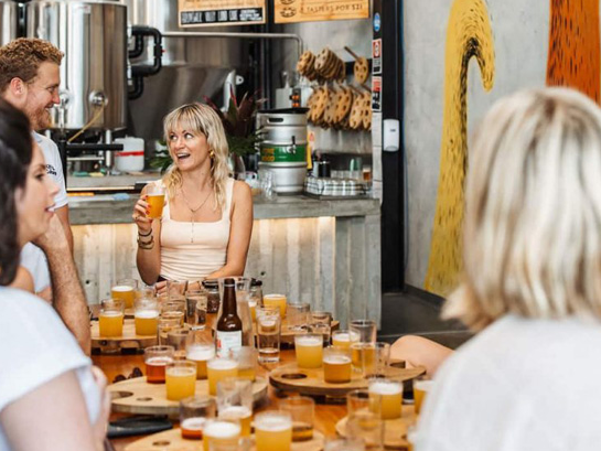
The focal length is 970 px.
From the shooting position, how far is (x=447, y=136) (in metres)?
7.21

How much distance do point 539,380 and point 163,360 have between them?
1372 millimetres

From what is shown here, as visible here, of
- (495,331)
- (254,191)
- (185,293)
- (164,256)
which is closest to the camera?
(495,331)

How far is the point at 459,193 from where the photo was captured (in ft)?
22.8

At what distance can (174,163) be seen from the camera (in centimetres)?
472

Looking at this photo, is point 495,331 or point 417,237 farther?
point 417,237

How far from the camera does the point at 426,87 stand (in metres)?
7.69

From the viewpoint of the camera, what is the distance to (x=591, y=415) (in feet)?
4.41

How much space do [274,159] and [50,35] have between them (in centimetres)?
237

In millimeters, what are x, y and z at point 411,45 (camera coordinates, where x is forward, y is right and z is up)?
(7984, 911, 1470)

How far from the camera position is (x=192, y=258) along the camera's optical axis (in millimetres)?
4521

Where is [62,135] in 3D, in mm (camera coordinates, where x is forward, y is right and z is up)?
(6312, -1547, 587)

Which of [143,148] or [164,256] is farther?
[143,148]

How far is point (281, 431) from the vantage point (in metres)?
1.97

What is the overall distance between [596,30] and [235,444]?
12.3 feet

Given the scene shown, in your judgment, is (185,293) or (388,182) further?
(388,182)

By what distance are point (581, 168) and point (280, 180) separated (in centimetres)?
496

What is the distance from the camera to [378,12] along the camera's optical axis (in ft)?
26.3

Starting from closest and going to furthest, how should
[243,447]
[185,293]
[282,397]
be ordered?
[243,447], [282,397], [185,293]

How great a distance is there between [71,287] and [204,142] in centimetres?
189

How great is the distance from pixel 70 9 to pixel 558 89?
6.54 meters

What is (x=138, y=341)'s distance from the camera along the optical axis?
305 cm

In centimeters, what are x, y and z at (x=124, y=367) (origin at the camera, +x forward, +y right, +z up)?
(286, -52, -42)
